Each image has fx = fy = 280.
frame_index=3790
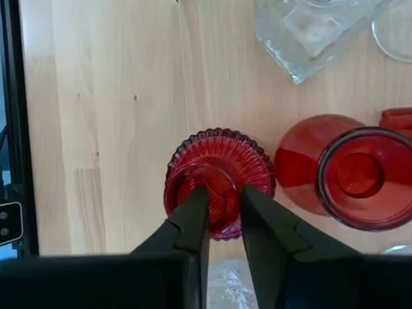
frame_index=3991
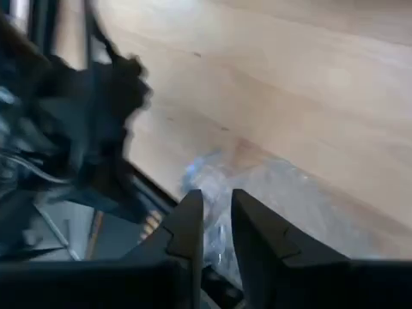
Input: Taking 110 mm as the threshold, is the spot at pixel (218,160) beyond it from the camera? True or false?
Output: true
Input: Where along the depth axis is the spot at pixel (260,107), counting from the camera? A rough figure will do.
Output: ~222 mm
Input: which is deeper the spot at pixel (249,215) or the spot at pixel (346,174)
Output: the spot at pixel (346,174)
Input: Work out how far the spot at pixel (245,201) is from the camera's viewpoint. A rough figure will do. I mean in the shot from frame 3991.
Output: ~92 mm
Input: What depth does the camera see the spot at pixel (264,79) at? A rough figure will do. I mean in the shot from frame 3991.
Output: ~217 mm
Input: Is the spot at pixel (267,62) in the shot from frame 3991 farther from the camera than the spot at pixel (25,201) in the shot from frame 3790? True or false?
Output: false
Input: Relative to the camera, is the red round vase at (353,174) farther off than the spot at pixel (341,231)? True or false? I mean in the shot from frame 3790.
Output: false
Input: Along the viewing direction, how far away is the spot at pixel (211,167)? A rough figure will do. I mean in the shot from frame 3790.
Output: ~110 mm
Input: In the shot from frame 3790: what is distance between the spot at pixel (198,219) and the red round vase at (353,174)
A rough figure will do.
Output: ~84 mm
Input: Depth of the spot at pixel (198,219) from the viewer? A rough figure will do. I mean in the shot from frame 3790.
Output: ~76 mm
